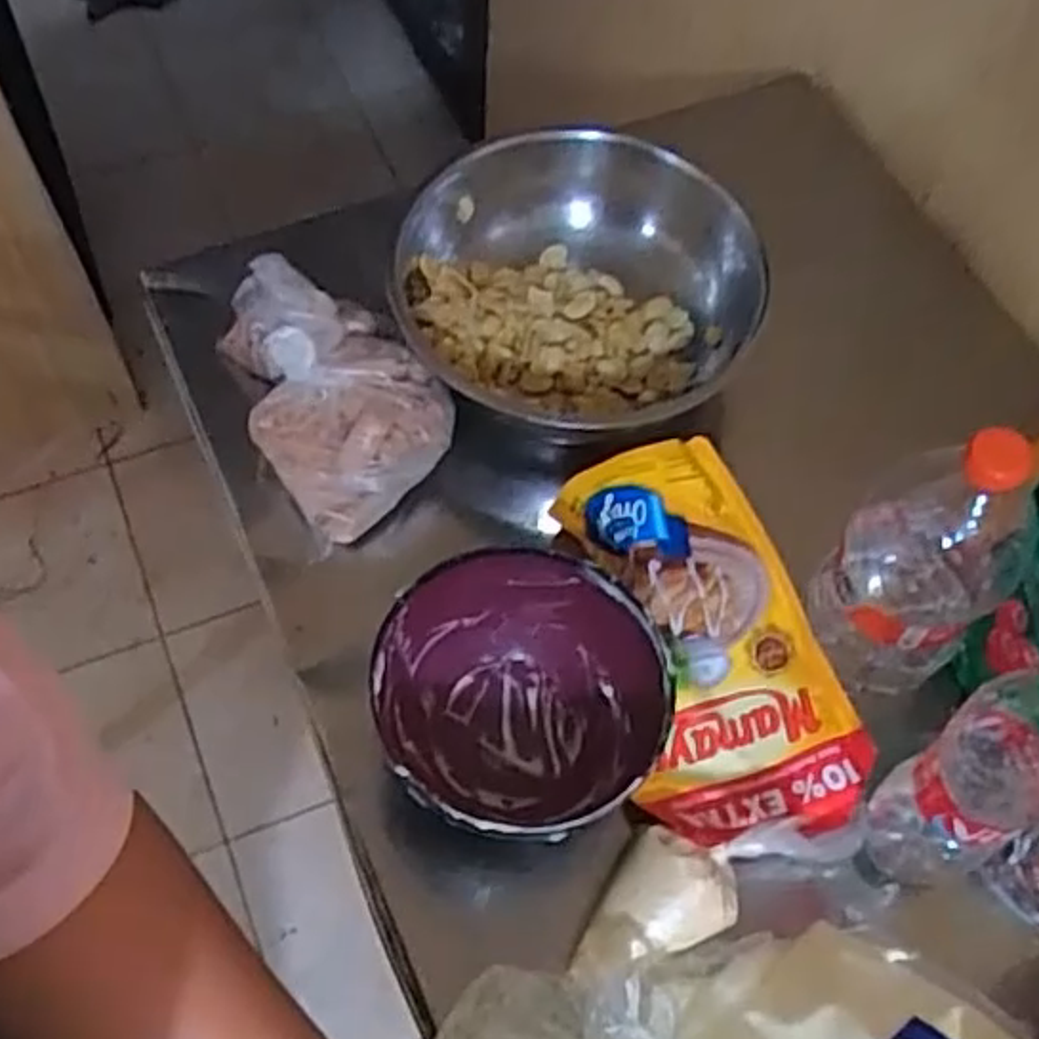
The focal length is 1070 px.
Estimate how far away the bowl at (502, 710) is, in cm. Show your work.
Endpoints: (370, 693), (674, 693)
Real span ≈ 17.7 cm
Span in the image = 674 − 370 = 304 px
Depth = focal length × real span ÷ span in the image = 1070 × 17.7 ÷ 304 = 62.3 cm
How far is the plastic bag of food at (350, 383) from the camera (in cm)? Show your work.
Endpoints: (241, 279), (432, 471)
Real span ≈ 17.9 cm
Span in the image = √((432 − 241)² + (471 − 279)²) = 271 px
Depth = focal length × real span ÷ span in the image = 1070 × 17.9 ÷ 271 = 70.7 cm
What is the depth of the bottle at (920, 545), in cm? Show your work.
Endpoints: (1030, 440), (838, 671)
Real span ≈ 17.1 cm
Span in the image = √((1030 − 838)² + (671 − 440)²) = 300 px
Depth = focal length × real span ÷ span in the image = 1070 × 17.1 ÷ 300 = 61.0 cm
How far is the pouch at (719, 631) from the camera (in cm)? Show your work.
Endpoints: (657, 442), (767, 828)
Real span ≈ 24.8 cm
Span in the image = √((767 − 657)² + (828 − 442)²) = 401 px
Depth = focal length × real span ÷ span in the image = 1070 × 24.8 ÷ 401 = 66.2 cm
